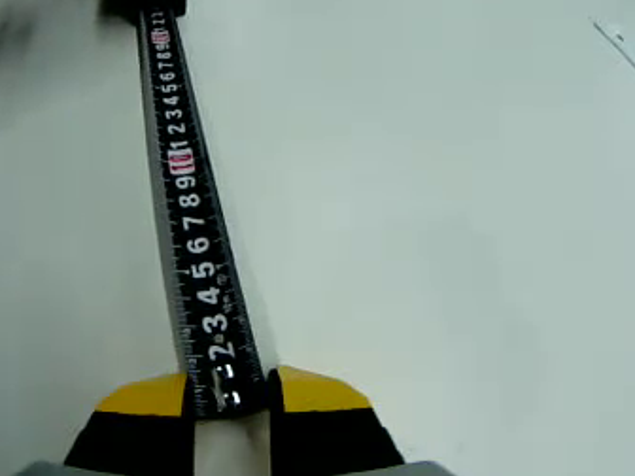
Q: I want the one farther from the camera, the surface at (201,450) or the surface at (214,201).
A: surface at (214,201)
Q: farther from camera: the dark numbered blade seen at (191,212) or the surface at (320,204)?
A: surface at (320,204)
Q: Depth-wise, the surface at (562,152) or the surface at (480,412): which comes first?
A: surface at (480,412)
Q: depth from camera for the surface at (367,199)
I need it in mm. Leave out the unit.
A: 172
